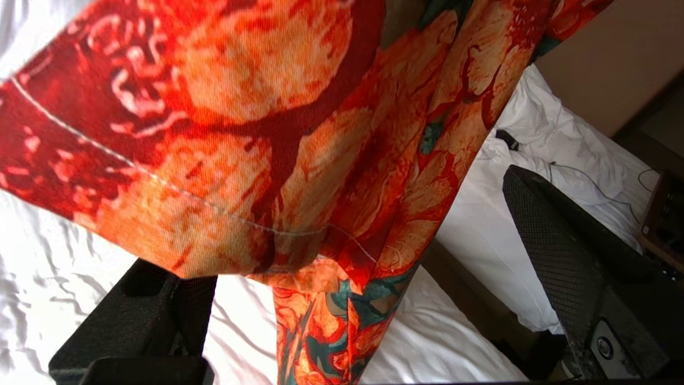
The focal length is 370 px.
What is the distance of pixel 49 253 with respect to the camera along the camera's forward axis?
0.60 meters

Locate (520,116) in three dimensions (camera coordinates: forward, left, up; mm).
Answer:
(1357, -663, 285)

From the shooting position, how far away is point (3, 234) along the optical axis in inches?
23.46

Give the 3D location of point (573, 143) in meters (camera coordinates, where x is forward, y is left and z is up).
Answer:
(1.344, -0.855, 0.183)

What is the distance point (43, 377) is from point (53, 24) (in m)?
0.63

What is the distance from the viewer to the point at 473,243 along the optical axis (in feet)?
4.18

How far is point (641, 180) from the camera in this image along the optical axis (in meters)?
1.38

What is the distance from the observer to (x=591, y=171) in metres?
1.29

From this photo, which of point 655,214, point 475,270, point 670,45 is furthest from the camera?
point 670,45

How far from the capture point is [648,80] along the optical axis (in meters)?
2.02

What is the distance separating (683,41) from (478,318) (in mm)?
1795

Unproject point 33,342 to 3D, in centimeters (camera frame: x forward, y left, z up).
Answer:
(50.7, 44.6, -21.7)

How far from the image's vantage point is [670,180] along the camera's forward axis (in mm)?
1169

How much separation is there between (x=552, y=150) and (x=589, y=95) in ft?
3.77

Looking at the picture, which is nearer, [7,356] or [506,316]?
[7,356]

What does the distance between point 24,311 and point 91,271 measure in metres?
0.10

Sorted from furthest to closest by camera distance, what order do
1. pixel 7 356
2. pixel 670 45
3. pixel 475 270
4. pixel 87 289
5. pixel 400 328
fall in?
pixel 670 45 → pixel 475 270 → pixel 400 328 → pixel 87 289 → pixel 7 356

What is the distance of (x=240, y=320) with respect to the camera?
0.62 metres

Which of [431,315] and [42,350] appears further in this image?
[431,315]

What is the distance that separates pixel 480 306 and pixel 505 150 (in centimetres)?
61.8

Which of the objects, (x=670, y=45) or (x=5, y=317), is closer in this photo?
(x=5, y=317)

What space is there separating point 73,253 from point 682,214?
147.9cm

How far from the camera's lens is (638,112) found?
6.936 feet
